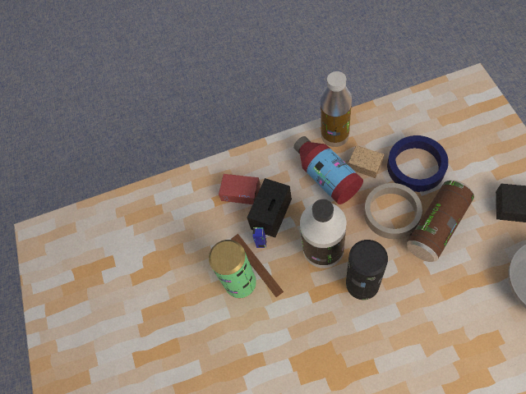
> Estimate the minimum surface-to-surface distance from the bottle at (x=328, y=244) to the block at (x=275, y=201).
49 mm
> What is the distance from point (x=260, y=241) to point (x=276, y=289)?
82 mm
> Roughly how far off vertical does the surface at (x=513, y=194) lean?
90°
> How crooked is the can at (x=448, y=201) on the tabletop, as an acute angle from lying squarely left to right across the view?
55°
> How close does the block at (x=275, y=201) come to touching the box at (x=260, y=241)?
8 mm
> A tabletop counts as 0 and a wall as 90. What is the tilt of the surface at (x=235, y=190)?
0°
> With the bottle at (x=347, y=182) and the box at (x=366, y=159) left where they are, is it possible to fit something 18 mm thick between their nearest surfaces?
no
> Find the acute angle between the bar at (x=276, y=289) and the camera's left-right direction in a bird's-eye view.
54°
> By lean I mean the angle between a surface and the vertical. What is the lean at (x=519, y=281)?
90°
